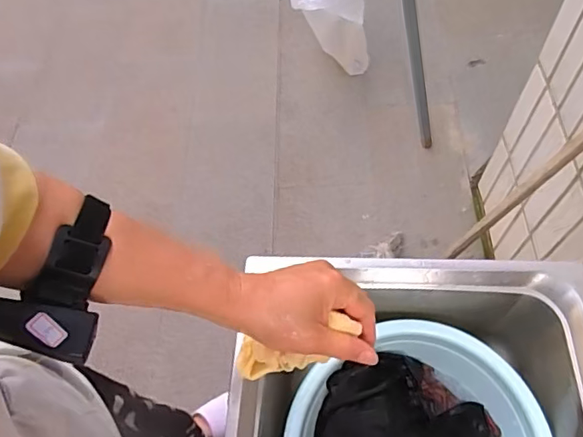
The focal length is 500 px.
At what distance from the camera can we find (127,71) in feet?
6.303

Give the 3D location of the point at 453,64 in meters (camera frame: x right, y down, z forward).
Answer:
(0.570, -0.545, 1.703)

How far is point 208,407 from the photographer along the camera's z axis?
4.161 ft

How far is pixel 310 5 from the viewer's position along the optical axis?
146.3cm

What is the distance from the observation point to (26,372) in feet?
1.395

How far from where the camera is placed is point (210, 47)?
188.1cm

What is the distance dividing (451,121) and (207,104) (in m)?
0.840

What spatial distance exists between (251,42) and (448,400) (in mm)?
1558

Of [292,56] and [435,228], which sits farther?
[292,56]

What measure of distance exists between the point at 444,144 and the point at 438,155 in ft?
0.168

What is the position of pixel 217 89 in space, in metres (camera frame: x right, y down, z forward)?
(-0.265, -0.469, 1.801)

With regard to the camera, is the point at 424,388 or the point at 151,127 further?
the point at 151,127

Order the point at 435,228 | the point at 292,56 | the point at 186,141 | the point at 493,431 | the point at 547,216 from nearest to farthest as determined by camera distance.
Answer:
1. the point at 493,431
2. the point at 547,216
3. the point at 435,228
4. the point at 186,141
5. the point at 292,56

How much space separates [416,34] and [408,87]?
8.99 inches

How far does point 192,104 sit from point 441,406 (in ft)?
4.419

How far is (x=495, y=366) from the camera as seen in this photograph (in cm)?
66.7

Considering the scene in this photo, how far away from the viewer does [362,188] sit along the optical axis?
1.512 meters

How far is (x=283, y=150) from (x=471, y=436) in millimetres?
1128

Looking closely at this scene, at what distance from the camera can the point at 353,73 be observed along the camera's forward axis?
5.661ft

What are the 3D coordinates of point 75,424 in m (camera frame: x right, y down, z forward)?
(-0.170, 0.161, 0.421)

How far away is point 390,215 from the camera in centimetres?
149.5

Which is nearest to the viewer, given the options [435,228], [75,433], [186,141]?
[75,433]

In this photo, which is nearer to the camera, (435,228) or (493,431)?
(493,431)
